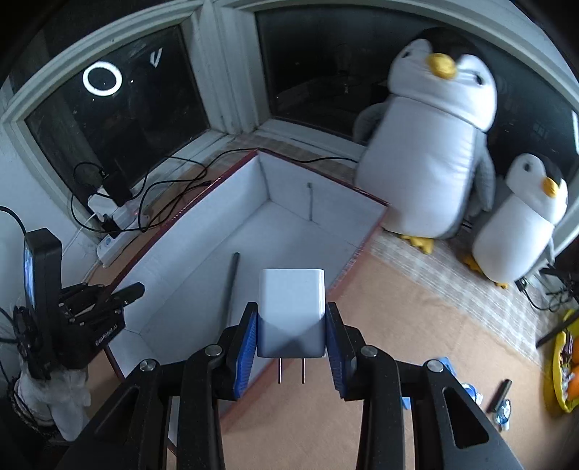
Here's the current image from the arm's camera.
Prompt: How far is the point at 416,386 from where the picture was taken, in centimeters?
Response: 6.2

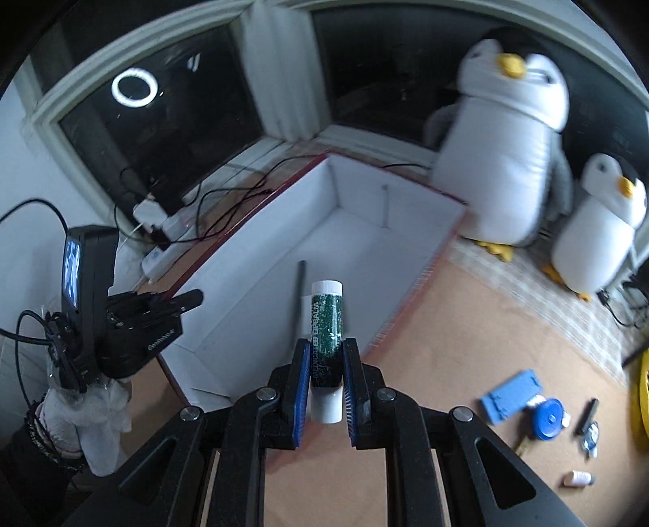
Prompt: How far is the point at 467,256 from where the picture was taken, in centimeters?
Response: 30.1

